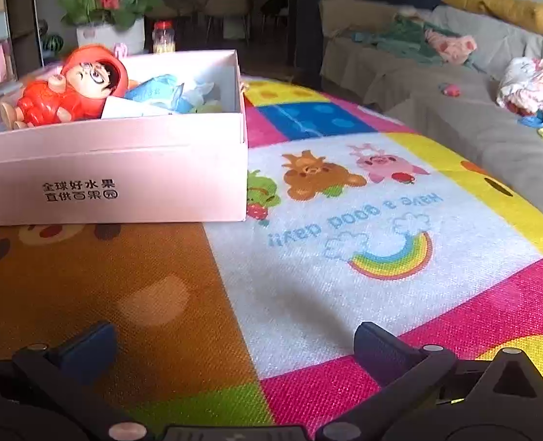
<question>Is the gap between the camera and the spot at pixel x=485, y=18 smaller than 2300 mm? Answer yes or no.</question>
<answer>Yes.</answer>
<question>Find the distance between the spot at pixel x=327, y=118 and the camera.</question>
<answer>Around 361 mm.</answer>
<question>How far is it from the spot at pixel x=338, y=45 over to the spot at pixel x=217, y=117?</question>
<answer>Around 1641 mm.</answer>
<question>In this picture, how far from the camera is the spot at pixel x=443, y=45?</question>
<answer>Around 1269 mm.</answer>
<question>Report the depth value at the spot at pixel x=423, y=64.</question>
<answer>Around 1131 mm.</answer>
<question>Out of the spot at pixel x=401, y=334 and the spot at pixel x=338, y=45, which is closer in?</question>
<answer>The spot at pixel x=401, y=334.</answer>
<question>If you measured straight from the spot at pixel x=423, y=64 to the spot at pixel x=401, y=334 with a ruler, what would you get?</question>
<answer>Around 1255 mm.</answer>
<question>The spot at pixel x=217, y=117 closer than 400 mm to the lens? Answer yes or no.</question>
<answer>Yes.</answer>
